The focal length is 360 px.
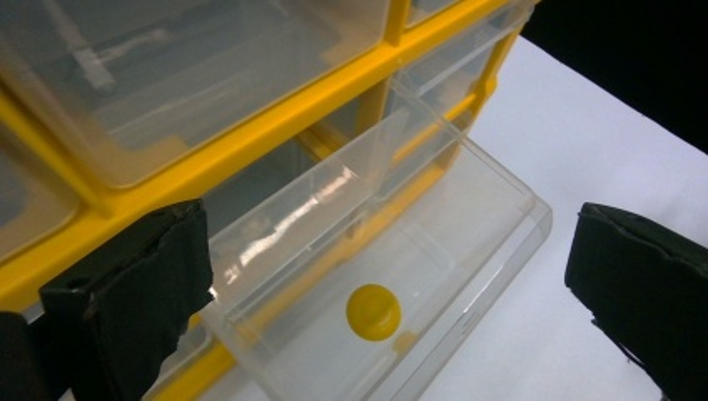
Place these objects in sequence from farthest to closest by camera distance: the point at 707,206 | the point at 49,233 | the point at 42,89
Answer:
the point at 707,206 > the point at 49,233 > the point at 42,89

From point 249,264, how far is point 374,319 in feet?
0.24

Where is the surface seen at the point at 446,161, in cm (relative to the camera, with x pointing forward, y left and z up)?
(16.8, -4.3, 1.8)

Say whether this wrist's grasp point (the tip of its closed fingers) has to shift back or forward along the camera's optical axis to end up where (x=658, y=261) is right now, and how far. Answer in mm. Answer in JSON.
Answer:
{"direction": "back", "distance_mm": 48}

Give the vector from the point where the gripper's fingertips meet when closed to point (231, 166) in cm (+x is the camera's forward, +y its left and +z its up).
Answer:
(0.9, 5.1, 1.9)

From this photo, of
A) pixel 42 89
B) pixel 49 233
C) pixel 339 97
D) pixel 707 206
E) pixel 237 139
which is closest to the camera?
pixel 42 89

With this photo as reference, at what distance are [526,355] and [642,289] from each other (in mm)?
275

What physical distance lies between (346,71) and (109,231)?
9.8cm

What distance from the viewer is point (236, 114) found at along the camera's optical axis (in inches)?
4.63

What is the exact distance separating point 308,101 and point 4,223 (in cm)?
9.2

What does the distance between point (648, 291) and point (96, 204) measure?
12.8cm

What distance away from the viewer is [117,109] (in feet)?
0.29

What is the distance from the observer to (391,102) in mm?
174

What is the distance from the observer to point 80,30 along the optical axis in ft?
0.24

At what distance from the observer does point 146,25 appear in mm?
81

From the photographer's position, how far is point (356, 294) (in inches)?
7.48

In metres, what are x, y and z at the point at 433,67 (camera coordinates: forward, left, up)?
(0.177, -0.039, 0.065)

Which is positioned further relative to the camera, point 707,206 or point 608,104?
point 608,104

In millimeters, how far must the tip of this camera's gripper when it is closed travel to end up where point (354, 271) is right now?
215

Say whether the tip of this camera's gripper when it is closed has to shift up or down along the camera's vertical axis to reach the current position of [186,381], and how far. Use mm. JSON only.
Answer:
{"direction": "down", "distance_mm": 116}

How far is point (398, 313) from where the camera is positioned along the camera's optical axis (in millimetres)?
186

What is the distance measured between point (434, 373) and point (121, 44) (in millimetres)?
121

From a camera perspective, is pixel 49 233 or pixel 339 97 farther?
pixel 339 97

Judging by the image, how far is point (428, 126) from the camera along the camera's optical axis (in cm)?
16.5

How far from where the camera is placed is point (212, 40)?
0.10 metres

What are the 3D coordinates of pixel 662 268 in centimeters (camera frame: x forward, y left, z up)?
(6.5, -5.6, -1.2)

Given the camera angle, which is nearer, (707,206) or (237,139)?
(237,139)
